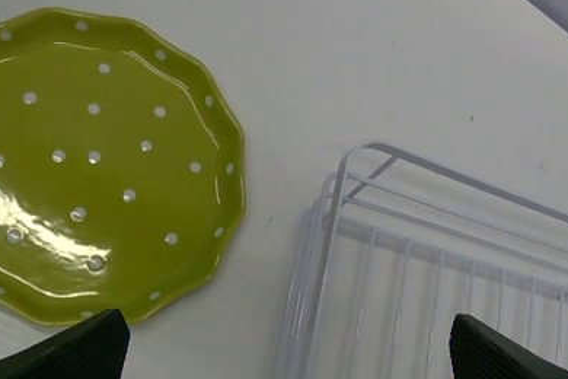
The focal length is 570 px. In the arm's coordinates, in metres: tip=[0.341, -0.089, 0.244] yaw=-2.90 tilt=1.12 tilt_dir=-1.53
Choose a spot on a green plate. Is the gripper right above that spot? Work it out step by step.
Green plate: pixel (70, 163)
Spot straight below the gripper: (157, 348)
Error right in the picture ≈ -0.061 m
Error up in the picture ≈ 0.110 m
Picture right, in the arm's axes = (cos(yaw), sin(yaw)) = (cos(-2.90), sin(-2.90)) = (-0.971, -0.239)
Picture up, in the arm's axes = (-sin(yaw), cos(yaw)) = (0.239, -0.971)
Move = error right × picture right + error up × picture up = -0.061 × (-0.971, -0.239) + 0.110 × (0.239, -0.971) = (0.086, -0.092) m
Goal = tip + move = (0.341, -0.089) + (0.086, -0.092) = (0.427, -0.181) m
Distance to move = √(0.086² + (-0.092)²) = 0.126 m
Lined up (within 0.02 m)? 0.126 ≥ 0.02, so no
